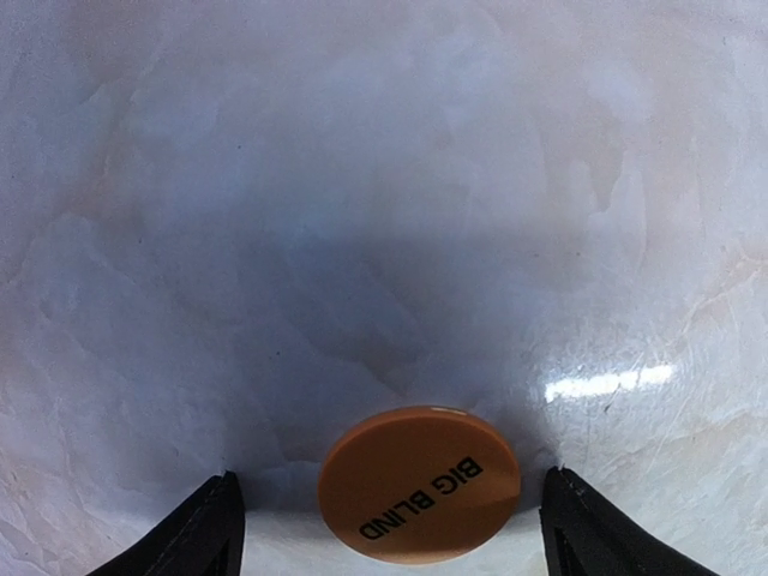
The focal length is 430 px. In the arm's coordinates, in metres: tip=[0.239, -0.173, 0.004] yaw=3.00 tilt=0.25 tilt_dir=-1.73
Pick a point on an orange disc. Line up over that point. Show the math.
Orange disc: at (420, 483)
Spot straight below the gripper: (390, 498)
Error right in the picture ≈ 0.006 m
Error up in the picture ≈ 0.007 m
Picture right, in the arm's axes = (cos(yaw), sin(yaw)) = (cos(3.00), sin(3.00)) = (-0.990, 0.141)
Picture up, in the arm's axes = (-sin(yaw), cos(yaw)) = (-0.141, -0.990)
Move = error right × picture right + error up × picture up = 0.006 × (-0.990, 0.141) + 0.007 × (-0.141, -0.990) = (-0.007, -0.006) m
New position = tip + move = (0.239, -0.173) + (-0.007, -0.006) = (0.232, -0.179) m
Length of the move = √((-0.007)² + (-0.006)²) = 0.009 m
Lined up before moving (within 0.02 m)? 0.009 < 0.02, so yes
